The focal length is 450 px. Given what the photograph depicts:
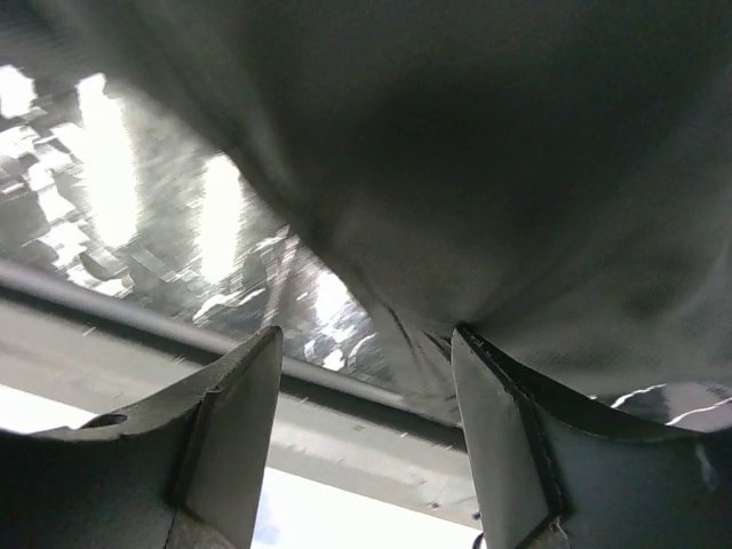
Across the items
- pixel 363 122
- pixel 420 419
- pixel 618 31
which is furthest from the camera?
pixel 420 419

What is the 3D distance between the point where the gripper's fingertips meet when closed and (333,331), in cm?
3.6

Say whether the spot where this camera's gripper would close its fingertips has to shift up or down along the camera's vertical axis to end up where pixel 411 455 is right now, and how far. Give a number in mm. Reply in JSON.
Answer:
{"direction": "down", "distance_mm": 84}

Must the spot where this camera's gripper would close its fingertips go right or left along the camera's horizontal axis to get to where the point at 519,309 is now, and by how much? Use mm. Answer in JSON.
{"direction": "right", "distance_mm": 52}

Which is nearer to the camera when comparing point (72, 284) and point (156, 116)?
point (156, 116)

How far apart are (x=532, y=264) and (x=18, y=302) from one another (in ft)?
0.759

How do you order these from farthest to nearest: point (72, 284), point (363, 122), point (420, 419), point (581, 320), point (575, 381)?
point (420, 419), point (72, 284), point (575, 381), point (581, 320), point (363, 122)

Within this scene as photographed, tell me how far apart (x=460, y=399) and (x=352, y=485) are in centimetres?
21.2

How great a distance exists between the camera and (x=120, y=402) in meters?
0.276

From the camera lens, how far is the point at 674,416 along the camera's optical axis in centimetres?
18.6

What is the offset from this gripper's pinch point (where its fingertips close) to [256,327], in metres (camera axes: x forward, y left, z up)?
(0.042, 0.047, -0.001)

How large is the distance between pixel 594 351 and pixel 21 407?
1.236ft

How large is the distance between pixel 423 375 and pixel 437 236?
0.270 feet

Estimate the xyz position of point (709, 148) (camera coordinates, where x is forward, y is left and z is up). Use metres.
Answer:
(0.101, -0.078, 0.030)

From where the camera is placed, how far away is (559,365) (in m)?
0.165

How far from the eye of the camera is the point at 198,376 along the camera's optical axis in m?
0.101

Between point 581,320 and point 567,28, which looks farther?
point 581,320

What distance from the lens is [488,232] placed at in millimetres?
130

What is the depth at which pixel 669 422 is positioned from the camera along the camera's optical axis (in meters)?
0.189

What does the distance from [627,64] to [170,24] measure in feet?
0.328

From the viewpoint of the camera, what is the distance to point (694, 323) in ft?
0.460

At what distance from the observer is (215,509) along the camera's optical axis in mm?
87

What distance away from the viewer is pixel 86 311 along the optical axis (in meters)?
0.209

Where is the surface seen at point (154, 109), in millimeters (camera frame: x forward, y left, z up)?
(119, 58, 45)

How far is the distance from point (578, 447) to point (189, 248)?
0.140m

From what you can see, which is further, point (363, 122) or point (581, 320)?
point (581, 320)

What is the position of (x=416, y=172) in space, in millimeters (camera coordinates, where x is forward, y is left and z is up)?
(119, -12, 29)
